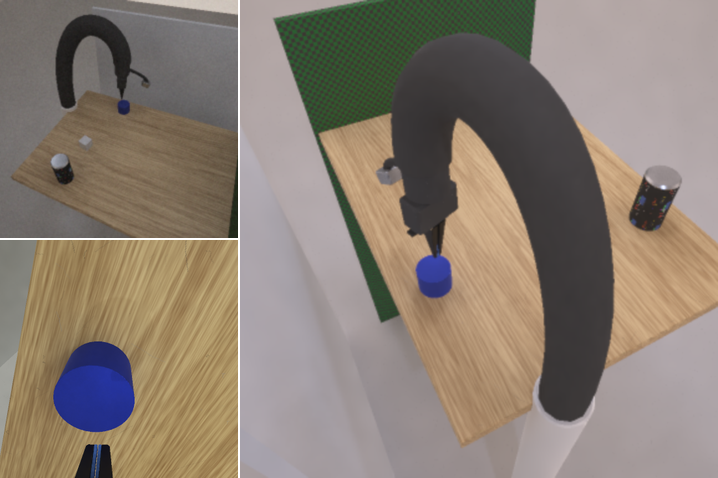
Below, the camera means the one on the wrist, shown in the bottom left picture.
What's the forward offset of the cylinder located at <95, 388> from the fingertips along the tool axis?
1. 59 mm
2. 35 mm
2.
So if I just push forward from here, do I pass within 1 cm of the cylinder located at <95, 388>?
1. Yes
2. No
2.
